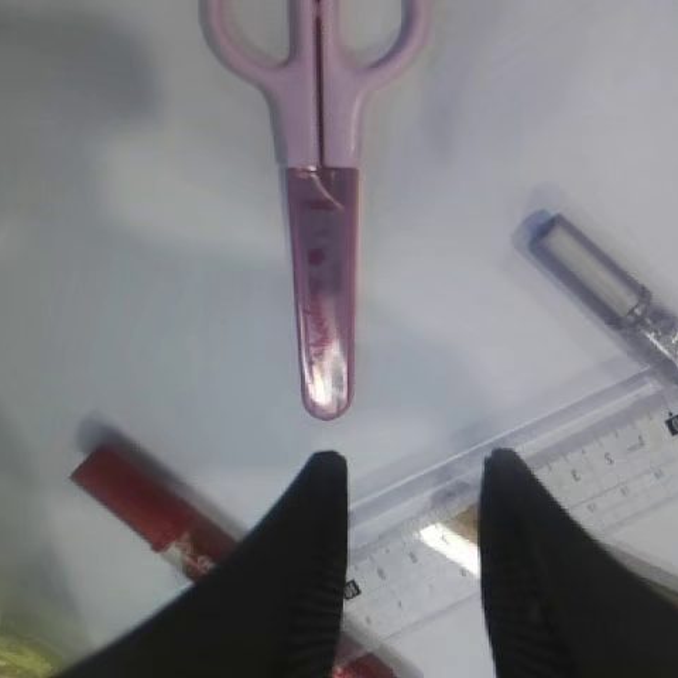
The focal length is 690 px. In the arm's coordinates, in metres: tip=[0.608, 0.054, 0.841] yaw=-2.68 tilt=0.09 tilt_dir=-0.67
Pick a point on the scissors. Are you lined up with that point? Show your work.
Scissors: at (318, 92)
Where the gripper would land: (422, 352)
Offset right in the image: about -0.027 m
Offset up in the image: about 0.068 m
Image right, in the arm's axes = (cos(yaw), sin(yaw)) = (cos(-2.68), sin(-2.68)) = (-0.895, -0.445)
Image up, in the arm's axes = (-sin(yaw), cos(yaw)) = (0.445, -0.895)
Move = offset right * image right + offset up * image up = -0.027 * (-0.895, -0.445) + 0.068 * (0.445, -0.895) = (0.054, -0.049) m
Target = tip + move = (0.608, 0.054) + (0.054, -0.049) = (0.662, 0.005) m
Length of the move = sqrt(0.054^2 + (-0.049)^2) = 0.073 m
Lined up (within 0.02 m)? 0.073 >= 0.02, so no
